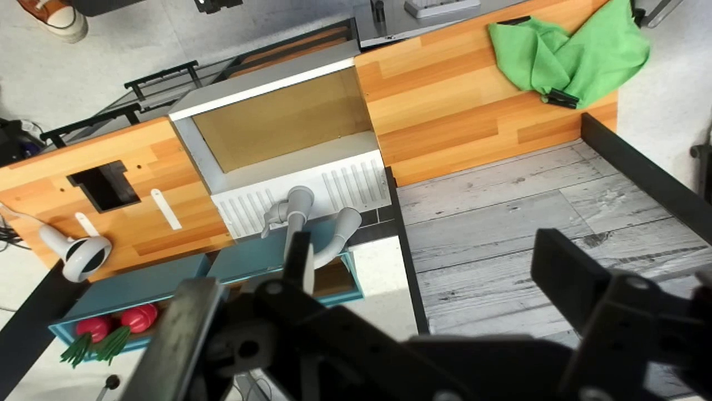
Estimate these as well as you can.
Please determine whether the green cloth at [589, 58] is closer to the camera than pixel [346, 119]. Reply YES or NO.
YES.
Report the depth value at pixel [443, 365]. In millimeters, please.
85mm.
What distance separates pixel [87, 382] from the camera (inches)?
75.2in.
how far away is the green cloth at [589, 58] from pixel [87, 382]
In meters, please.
2.325m.
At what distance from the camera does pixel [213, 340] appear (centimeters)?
9.9cm.
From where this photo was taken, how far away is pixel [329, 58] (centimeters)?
69.4cm.
